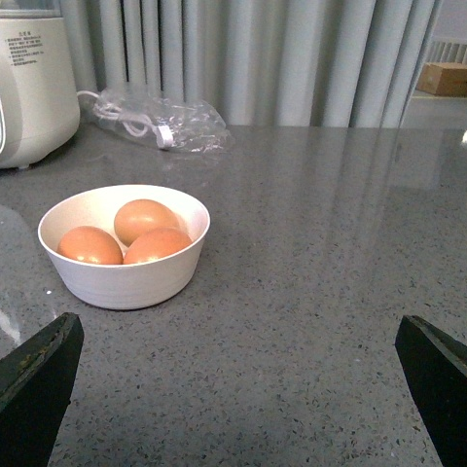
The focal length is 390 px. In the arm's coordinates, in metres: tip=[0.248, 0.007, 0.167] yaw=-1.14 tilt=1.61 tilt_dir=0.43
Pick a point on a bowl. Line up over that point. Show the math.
Bowl: pixel (127, 277)
Where the gripper would land: below the image
Offset right in the image: about -0.052 m
Offset up in the image: about 0.114 m
Image right, in the arm's axes = (cos(yaw), sin(yaw)) = (cos(-1.14), sin(-1.14)) = (0.418, -0.909)
Image up, in the arm's axes = (-sin(yaw), cos(yaw)) = (0.909, 0.418)
Move = offset right * image right + offset up * image up = -0.052 * (0.418, -0.909) + 0.114 * (0.909, 0.418) = (0.082, 0.095) m
Goal = tip + move = (0.248, 0.007) + (0.082, 0.095) = (0.330, 0.102) m
Length of the move = sqrt(0.082^2 + 0.095^2) = 0.125 m
Already lined up (within 0.02 m)? 0.125 >= 0.02, so no
